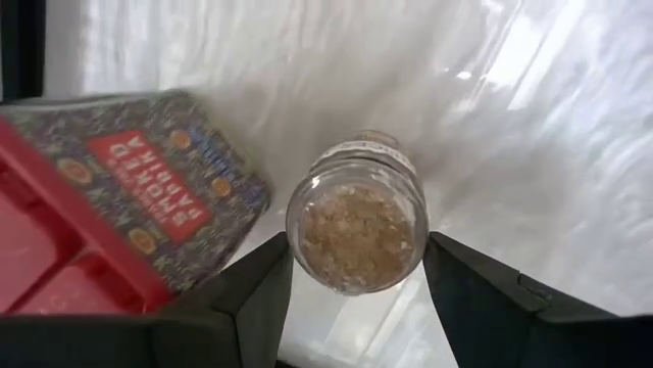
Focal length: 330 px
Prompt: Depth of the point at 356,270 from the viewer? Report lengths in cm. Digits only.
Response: 9.2

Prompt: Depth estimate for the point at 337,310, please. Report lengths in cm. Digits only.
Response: 16.5

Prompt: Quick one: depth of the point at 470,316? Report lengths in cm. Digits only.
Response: 7.8

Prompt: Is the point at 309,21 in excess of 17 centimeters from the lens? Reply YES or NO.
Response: NO.

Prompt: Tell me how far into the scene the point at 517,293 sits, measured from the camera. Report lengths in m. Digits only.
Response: 0.065

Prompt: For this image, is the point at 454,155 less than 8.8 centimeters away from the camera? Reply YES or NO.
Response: NO.

